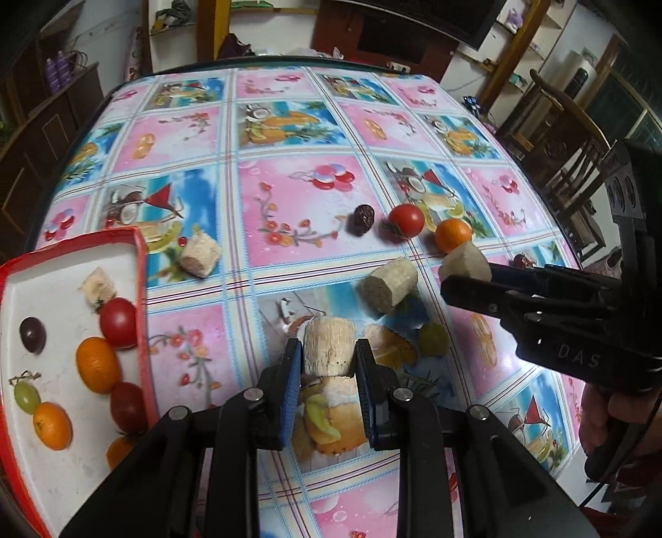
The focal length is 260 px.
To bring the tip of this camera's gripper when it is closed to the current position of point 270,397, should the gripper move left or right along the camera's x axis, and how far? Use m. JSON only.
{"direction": "left", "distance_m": 0.019}

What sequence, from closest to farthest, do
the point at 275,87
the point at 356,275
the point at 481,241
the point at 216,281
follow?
the point at 216,281, the point at 356,275, the point at 481,241, the point at 275,87

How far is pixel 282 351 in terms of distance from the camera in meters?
0.155

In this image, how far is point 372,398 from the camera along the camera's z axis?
75 millimetres

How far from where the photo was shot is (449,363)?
0.568 feet

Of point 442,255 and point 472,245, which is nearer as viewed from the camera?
point 472,245

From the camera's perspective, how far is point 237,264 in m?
0.173

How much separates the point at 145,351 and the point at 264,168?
7.28 inches

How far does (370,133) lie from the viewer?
11.14 inches

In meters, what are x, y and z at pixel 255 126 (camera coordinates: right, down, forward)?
(-0.085, -0.179, 0.251)

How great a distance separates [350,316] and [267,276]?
0.064 meters

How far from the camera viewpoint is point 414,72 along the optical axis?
1.258 metres

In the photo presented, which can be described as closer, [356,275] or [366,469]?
[366,469]

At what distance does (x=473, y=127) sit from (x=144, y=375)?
56.2 cm

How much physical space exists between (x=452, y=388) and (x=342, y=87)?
0.459 metres

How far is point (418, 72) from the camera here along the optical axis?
4.145ft

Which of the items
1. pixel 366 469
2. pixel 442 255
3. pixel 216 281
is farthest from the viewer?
pixel 442 255

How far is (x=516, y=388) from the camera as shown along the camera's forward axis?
17.3cm

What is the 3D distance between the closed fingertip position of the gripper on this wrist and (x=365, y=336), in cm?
4.8

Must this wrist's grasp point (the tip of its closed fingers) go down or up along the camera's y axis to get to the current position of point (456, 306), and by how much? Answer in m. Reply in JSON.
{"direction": "up", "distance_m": 0.019}

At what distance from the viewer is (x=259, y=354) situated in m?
0.151

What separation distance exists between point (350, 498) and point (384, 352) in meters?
0.106

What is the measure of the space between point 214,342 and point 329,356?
86 mm

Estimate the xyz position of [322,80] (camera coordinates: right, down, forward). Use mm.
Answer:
(-10, -353, 351)

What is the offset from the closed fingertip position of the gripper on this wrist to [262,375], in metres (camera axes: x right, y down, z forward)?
(-0.025, 0.001, -0.041)

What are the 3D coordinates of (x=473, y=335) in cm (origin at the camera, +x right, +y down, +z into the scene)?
(12.3, 4.7, 18.8)
